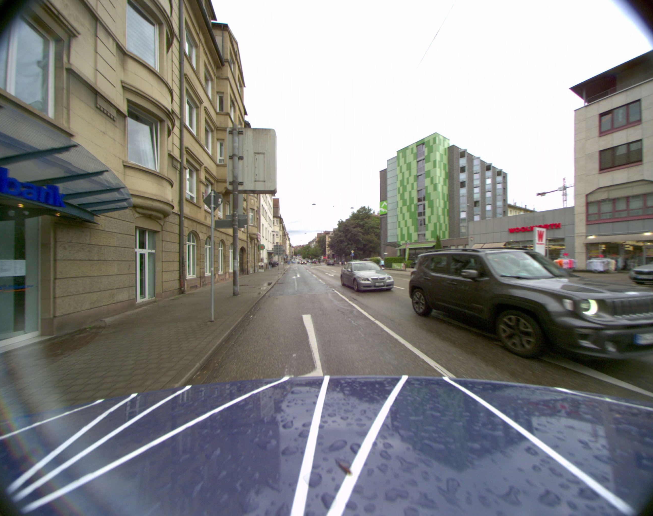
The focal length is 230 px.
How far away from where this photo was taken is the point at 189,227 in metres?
10.8

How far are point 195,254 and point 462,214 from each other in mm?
42652

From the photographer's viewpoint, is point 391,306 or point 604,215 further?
point 604,215

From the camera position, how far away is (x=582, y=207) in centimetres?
1960

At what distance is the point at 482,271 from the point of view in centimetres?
409

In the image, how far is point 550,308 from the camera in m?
3.08

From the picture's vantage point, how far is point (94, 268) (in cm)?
572

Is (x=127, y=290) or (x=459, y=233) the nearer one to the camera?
(x=127, y=290)

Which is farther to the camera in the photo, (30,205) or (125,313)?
(125,313)

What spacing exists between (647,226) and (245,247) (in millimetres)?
31890

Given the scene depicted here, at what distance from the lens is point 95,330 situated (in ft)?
18.3

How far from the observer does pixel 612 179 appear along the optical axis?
1815 cm

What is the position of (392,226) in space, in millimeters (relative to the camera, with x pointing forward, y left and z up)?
(46249, -13370, 6278)

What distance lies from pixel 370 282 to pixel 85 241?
29.5ft

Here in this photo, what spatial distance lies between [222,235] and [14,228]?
11999mm

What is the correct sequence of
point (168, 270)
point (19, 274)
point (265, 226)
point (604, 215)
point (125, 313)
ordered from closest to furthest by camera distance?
1. point (19, 274)
2. point (125, 313)
3. point (168, 270)
4. point (604, 215)
5. point (265, 226)

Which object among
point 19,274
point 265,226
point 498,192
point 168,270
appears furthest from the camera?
point 498,192

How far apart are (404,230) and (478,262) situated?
41.4m

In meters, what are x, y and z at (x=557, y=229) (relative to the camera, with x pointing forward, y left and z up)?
(20.88, -21.10, 2.59)

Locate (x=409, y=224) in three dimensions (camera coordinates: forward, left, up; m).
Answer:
(42.72, -15.41, 6.21)

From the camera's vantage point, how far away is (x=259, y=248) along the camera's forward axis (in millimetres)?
30495

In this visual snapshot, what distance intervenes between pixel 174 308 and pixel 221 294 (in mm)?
3351

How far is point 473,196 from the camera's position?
142 feet
